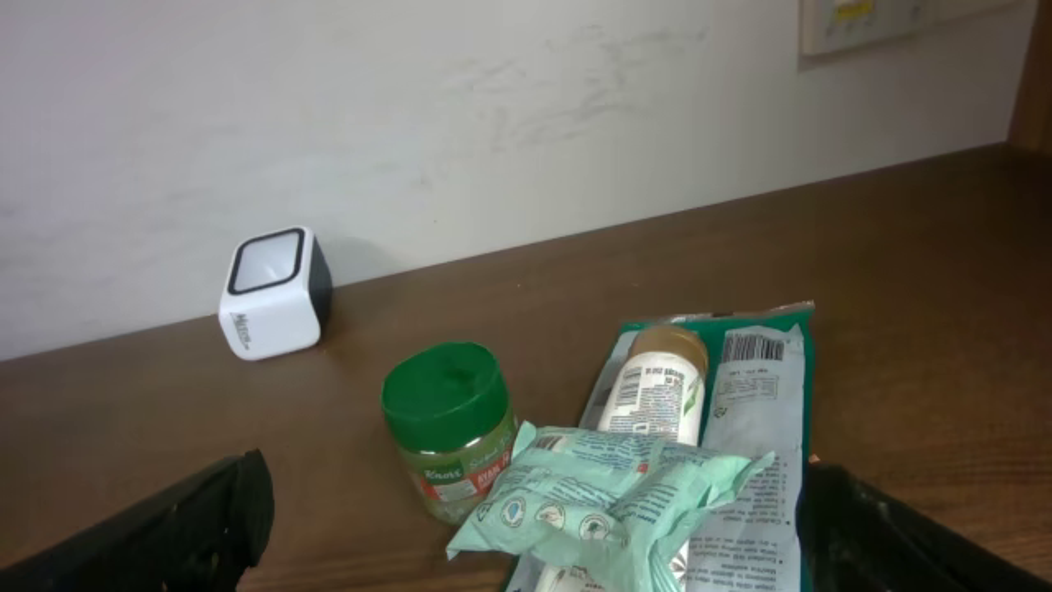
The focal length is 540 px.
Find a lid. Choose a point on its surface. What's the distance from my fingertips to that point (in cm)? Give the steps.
Where the fingertips would meet: at (520, 490), depth ≈ 9.5 cm
Lid: at (444, 397), depth ≈ 27.0 cm
Ahead = object depth - fingertip depth = 27.0 - 9.5 = 17.5 cm
Right of the fingertips ≈ -3.9 cm
Down from the fingertips ≈ 1.7 cm
Distance = √(ahead² + right² + down²) = √(17.5² + (-3.9)² + 1.7²) = 18.0 cm
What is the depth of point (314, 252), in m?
0.564
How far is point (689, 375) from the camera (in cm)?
29.0
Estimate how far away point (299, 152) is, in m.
0.572
